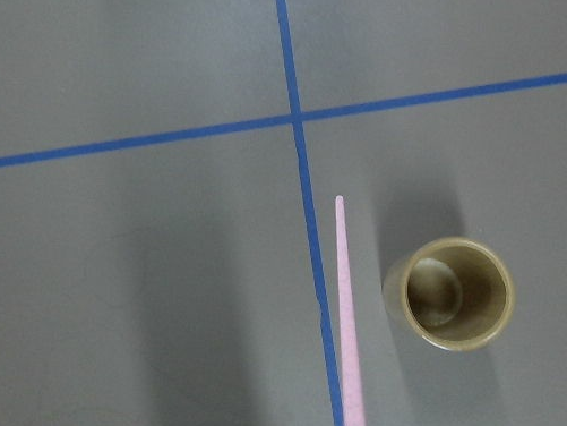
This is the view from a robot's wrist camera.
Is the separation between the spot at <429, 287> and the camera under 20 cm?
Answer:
No.
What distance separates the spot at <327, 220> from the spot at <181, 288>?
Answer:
Looks like 15.8 cm.
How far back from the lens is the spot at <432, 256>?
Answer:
48.4 cm, roughly.
